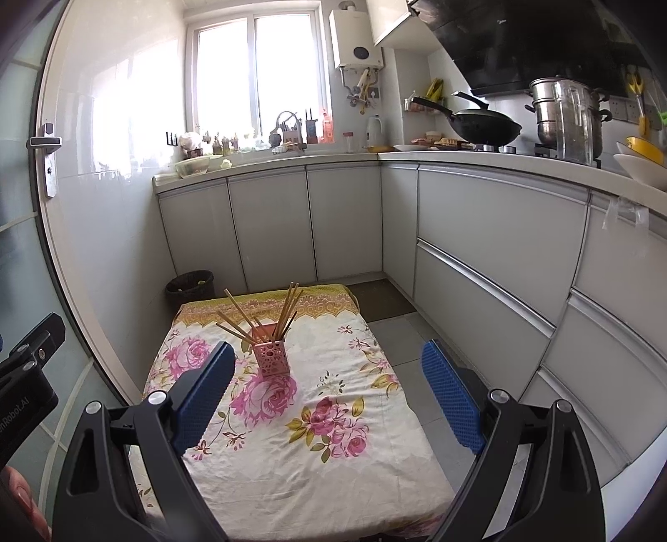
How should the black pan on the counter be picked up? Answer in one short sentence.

Grip it by its long handle and keep it level.

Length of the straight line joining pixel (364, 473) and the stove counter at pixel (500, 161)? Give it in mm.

about 744 mm

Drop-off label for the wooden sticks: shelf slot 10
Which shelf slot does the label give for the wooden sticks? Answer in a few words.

shelf slot 10

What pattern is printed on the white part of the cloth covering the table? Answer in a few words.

pink flowers with leaves

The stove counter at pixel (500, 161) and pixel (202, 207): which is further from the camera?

pixel (202, 207)

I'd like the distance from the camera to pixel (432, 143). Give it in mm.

about 1389 mm

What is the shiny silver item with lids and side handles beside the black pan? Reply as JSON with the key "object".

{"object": "metal cooking pot"}

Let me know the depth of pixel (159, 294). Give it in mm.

about 1040 mm

